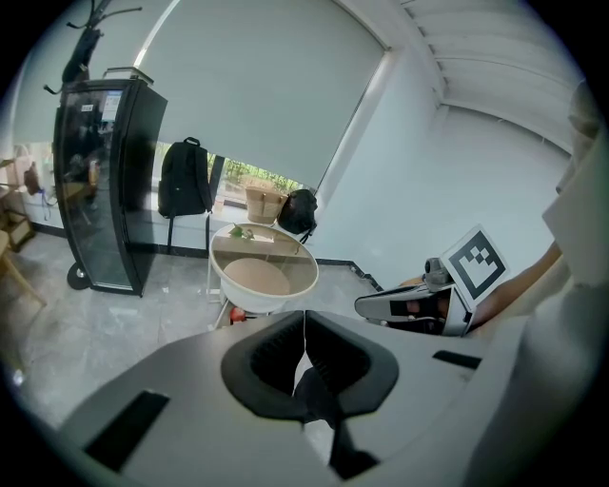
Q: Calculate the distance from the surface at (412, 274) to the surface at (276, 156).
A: 204.5 centimeters
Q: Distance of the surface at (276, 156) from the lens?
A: 110.5 centimeters
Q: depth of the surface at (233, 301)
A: 72.3 centimeters
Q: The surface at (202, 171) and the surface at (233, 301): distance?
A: 89.8 centimeters
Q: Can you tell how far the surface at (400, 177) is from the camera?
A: 154.4 centimeters
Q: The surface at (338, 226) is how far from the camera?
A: 160.9 centimeters
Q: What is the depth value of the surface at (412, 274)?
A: 159.1 centimeters
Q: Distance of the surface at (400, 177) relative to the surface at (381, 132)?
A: 67.6 centimeters
